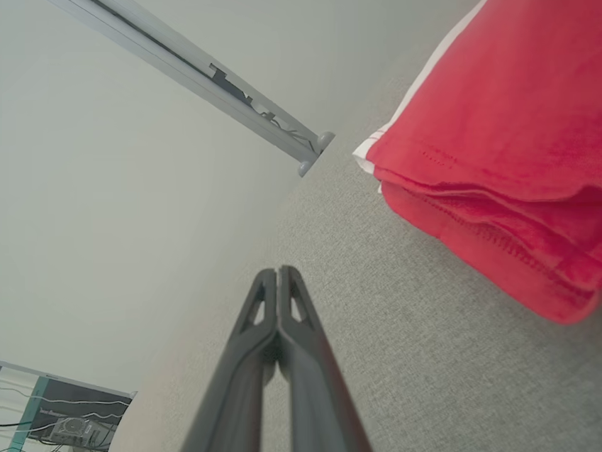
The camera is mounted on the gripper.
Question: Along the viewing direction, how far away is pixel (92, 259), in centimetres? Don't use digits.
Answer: Seventy-nine centimetres

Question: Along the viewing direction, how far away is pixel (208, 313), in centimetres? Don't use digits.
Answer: Fifty centimetres

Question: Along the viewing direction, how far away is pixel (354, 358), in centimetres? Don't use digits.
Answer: Twenty-two centimetres

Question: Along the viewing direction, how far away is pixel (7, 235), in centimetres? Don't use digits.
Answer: Seventy-one centimetres

